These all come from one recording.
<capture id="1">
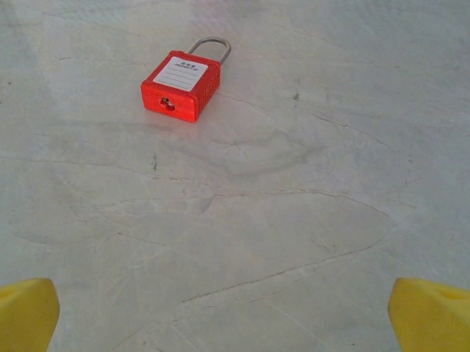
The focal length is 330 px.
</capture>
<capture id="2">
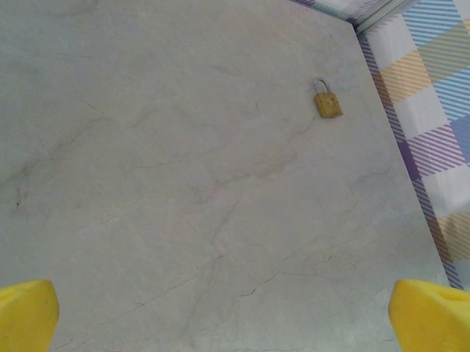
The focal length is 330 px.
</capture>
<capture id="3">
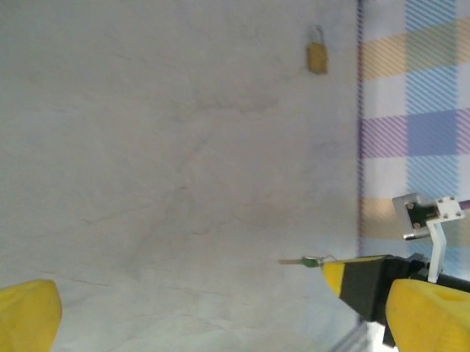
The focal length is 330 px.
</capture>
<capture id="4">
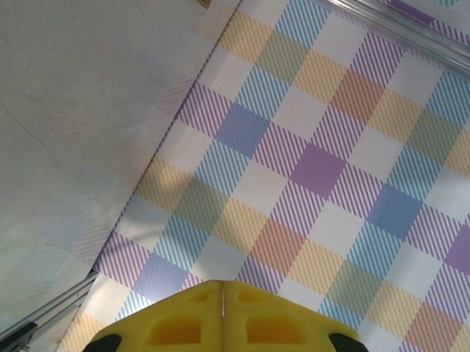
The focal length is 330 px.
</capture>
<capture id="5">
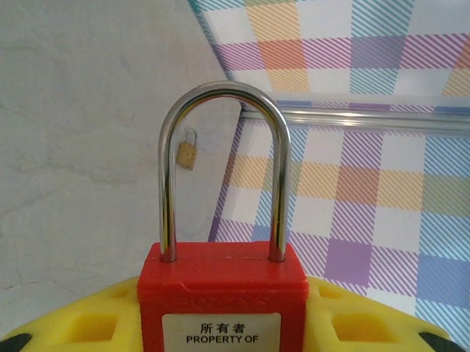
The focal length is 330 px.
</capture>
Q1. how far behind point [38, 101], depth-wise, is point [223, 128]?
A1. Around 44.1 centimetres.

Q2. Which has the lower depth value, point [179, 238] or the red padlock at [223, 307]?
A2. The red padlock at [223, 307].

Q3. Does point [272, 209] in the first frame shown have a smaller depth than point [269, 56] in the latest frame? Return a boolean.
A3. True

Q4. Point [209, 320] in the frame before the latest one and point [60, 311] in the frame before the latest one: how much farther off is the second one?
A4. Around 47.3 centimetres.

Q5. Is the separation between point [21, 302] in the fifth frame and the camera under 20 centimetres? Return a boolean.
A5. False

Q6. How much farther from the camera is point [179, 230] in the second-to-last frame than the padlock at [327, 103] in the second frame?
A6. 12.6 centimetres.

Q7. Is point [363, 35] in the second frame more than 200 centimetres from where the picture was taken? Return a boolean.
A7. False

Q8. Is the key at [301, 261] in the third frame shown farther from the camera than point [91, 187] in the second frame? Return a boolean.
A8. True

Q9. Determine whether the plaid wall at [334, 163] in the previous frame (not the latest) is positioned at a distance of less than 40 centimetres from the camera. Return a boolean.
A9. False

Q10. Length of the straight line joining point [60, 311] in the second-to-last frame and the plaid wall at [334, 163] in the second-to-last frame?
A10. Around 57.7 centimetres.

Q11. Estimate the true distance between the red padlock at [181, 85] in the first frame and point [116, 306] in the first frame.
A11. Around 13.4 centimetres.

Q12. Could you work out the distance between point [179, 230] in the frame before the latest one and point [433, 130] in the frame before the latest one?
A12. Around 55.7 centimetres.

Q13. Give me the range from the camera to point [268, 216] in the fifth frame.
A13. Around 80.5 centimetres.

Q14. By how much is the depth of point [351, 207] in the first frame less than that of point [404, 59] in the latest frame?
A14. 42.9 centimetres.

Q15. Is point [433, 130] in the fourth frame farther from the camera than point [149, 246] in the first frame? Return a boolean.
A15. True

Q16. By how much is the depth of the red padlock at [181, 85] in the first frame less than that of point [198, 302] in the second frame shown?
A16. 11.0 centimetres.

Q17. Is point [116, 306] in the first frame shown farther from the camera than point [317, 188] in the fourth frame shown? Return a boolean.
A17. False

